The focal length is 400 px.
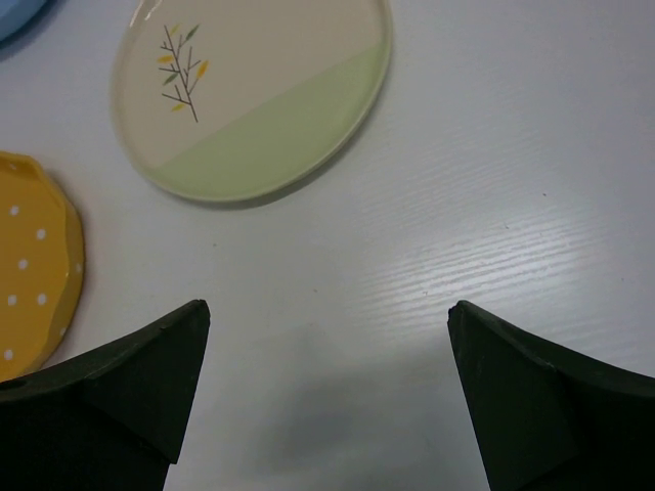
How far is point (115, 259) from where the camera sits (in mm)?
282

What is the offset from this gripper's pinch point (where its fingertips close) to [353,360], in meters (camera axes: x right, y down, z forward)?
(0.013, 0.040, 0.078)

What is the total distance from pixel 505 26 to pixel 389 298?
178 mm

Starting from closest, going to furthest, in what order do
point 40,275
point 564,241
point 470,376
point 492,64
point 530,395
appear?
point 530,395
point 470,376
point 564,241
point 492,64
point 40,275

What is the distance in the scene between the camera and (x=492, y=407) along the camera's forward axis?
110 mm

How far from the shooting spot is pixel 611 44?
0.222 m

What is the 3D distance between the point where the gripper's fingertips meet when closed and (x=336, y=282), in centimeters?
8.9

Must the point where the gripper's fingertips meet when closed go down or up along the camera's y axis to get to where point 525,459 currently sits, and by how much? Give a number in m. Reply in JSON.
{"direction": "down", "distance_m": 0.027}

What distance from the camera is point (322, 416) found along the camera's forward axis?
226 mm

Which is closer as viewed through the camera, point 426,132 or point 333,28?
point 426,132

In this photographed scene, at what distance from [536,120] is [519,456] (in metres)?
0.192

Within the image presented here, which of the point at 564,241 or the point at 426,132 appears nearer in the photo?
the point at 564,241

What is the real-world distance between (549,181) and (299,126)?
150 millimetres

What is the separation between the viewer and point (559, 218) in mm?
212

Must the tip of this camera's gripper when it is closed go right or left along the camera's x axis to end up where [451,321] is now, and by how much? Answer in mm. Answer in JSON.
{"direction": "right", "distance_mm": 46}

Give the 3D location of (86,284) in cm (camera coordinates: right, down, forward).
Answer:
(-17.7, 2.4, 28.4)

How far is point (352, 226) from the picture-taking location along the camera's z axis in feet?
0.791

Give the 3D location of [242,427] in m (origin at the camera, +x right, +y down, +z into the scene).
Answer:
(-0.055, 0.104, 0.237)

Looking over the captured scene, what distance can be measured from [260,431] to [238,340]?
0.178 ft

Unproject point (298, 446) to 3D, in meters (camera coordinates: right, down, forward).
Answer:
(-0.021, 0.111, 0.226)

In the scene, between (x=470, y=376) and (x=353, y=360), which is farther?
(x=353, y=360)

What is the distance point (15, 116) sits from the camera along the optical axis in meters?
0.335

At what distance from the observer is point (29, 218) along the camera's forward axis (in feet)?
0.986

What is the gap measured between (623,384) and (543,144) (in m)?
0.182

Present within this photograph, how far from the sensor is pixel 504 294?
21.2cm

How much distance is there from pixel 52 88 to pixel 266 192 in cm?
23.1

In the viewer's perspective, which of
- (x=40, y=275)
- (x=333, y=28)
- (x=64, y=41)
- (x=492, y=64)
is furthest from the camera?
(x=64, y=41)
